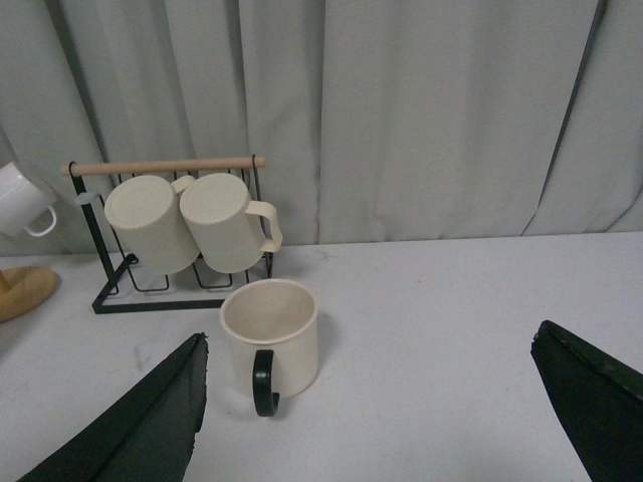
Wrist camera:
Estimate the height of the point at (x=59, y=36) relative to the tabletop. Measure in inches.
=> ~12.2 inches
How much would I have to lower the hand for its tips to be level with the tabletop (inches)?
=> ~10.3 inches
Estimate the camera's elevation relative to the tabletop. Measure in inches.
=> ~13.1 inches
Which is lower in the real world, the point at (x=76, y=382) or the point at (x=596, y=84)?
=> the point at (x=76, y=382)
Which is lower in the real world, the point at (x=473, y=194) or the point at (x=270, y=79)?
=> the point at (x=473, y=194)
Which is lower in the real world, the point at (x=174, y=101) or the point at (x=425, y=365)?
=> the point at (x=425, y=365)
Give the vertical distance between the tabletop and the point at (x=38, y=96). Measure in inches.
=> ~9.7 inches
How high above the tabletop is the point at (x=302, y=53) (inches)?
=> ~11.1 inches
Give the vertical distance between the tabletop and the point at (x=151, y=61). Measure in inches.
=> ~11.1 inches
